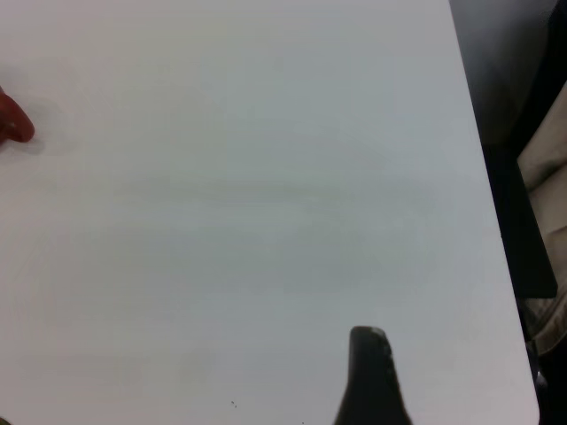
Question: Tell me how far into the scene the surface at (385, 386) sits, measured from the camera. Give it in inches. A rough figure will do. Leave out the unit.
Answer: 4

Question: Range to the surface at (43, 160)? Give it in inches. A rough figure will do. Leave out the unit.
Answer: 22

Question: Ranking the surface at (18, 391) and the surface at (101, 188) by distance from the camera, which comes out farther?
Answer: surface at (101, 188)

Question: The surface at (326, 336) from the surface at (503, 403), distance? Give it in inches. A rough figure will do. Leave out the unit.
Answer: 6

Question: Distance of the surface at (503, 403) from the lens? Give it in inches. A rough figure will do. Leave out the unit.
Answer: 18

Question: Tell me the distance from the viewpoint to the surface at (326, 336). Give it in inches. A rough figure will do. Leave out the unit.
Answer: 19

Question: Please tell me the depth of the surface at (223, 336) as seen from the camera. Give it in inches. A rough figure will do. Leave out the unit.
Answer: 19

